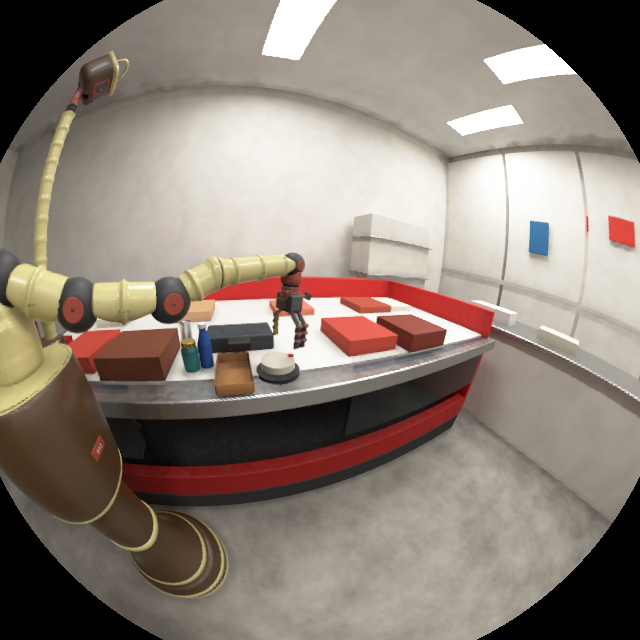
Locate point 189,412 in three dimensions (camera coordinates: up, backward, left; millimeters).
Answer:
(-306, -574, 432)

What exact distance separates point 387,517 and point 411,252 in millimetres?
2695

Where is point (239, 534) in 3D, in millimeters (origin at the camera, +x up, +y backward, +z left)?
(-1195, -704, 448)

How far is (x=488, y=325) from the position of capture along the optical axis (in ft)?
4.22

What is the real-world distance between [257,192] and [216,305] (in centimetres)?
137.6

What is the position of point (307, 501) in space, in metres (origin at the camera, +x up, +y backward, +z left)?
(-1.128, -0.999, 0.078)

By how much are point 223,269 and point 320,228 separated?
2.22 meters

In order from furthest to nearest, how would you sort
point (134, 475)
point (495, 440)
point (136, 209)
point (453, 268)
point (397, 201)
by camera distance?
point (453, 268) → point (397, 201) → point (136, 209) → point (495, 440) → point (134, 475)

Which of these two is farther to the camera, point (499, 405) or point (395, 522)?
point (499, 405)

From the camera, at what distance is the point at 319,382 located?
30.13 inches

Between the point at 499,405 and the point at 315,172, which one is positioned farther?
the point at 315,172

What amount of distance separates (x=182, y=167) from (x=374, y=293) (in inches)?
104.94

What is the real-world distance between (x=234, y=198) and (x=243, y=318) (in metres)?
1.52

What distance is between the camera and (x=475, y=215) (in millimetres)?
2569

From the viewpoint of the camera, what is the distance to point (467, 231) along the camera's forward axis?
2.79 m

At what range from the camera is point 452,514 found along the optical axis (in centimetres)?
78.4

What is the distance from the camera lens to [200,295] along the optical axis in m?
0.44

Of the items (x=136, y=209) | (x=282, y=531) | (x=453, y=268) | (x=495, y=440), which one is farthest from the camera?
(x=453, y=268)

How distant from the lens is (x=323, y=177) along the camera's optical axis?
7.346 feet

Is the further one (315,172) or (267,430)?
(315,172)

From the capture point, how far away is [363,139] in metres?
2.21

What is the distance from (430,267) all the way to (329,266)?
1938mm

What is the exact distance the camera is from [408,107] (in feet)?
5.60
